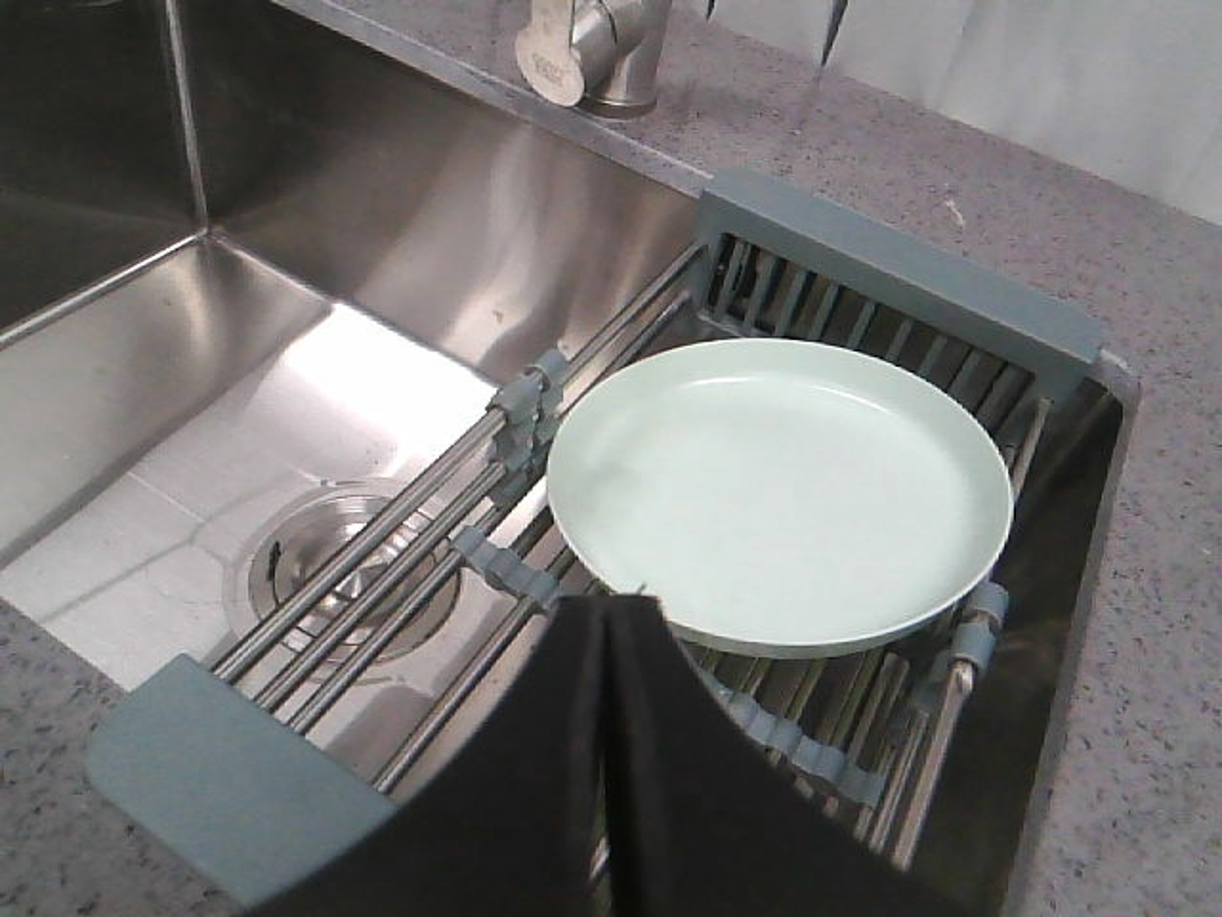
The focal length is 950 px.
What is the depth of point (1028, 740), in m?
0.269
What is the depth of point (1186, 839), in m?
0.234
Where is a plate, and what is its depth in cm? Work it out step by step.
Position in the image: (781, 488)
Edges: (548, 497), (1011, 497)
Size in pixels = 1011 - 548 = 463 px
True size ~ 16.6 cm
Distance from the camera = focal length * true size / size in pixels = 950 * 16.6 / 463 = 34.1 cm
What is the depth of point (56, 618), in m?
0.445
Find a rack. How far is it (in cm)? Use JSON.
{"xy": [230, 774], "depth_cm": 20.4}
